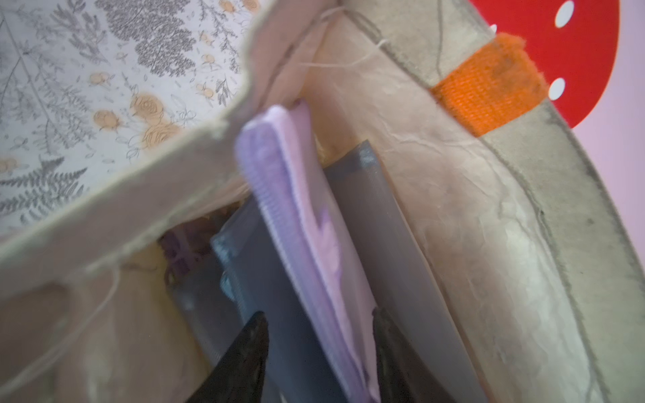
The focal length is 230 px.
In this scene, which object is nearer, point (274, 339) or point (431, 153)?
point (274, 339)

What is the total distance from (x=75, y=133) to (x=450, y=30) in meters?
0.317

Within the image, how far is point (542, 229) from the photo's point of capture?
0.435 feet

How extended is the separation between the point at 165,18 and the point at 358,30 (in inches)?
12.50

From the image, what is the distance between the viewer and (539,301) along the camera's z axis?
0.137 metres

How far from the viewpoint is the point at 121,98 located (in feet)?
0.796

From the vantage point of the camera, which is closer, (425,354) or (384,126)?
(384,126)

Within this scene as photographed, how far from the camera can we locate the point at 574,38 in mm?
171

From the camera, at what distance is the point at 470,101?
106mm

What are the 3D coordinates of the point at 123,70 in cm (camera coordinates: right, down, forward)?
(-21.6, -13.1, 24.9)

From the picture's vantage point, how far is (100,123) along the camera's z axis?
230 mm

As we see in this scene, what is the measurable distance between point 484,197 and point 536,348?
3.60 inches

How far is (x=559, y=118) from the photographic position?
10.4cm

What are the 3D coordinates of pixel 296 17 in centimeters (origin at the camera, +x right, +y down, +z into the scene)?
(-0.7, -5.0, 6.7)

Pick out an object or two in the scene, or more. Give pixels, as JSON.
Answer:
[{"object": "soft lilac zip-edged pencil pouch", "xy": [307, 210]}]

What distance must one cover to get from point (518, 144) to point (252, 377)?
0.512 feet

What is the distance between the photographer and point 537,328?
13.8 cm

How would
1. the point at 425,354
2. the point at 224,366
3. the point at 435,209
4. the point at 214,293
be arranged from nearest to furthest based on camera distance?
the point at 224,366 → the point at 214,293 → the point at 425,354 → the point at 435,209
